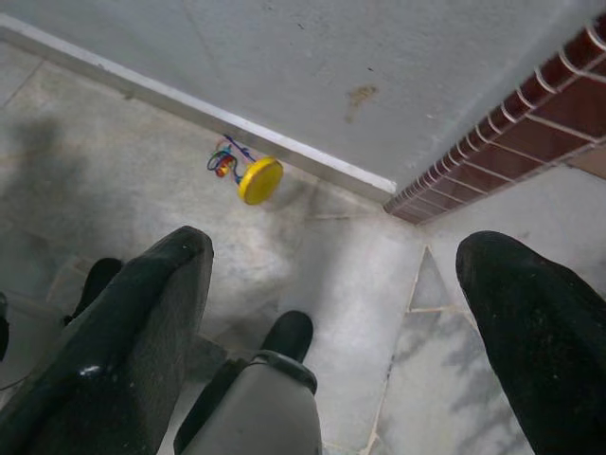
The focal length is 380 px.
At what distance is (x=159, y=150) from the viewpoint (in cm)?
67.8

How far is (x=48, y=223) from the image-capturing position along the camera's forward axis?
0.659m

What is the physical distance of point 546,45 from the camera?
21.2cm

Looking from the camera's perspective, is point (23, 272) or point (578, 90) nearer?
point (578, 90)

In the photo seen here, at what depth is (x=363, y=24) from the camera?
269 millimetres

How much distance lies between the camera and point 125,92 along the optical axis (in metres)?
0.673

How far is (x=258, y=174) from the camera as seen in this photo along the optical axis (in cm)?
59.4

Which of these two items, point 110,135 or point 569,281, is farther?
point 110,135

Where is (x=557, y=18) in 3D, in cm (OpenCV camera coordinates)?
(13.1, -10.4, 19.6)

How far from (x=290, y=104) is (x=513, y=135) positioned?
258 mm

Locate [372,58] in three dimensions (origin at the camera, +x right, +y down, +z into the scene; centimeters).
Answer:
(5.6, -12.9, 30.1)

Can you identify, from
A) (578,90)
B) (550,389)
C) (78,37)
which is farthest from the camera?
(78,37)

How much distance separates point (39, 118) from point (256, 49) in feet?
1.729

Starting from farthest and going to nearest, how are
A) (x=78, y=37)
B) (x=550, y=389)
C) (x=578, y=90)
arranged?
(x=78, y=37)
(x=578, y=90)
(x=550, y=389)

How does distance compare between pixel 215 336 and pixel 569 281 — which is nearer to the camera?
pixel 569 281

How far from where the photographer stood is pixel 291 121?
1.642 feet

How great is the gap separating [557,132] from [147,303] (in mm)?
259

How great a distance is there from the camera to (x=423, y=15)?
0.236 meters

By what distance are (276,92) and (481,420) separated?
0.599 metres

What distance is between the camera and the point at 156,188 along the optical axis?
2.201ft

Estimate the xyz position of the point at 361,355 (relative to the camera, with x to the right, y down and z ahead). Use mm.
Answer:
(99, 220, 634)

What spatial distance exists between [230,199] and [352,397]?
38.7 cm

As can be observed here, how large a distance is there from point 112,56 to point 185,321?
592 millimetres
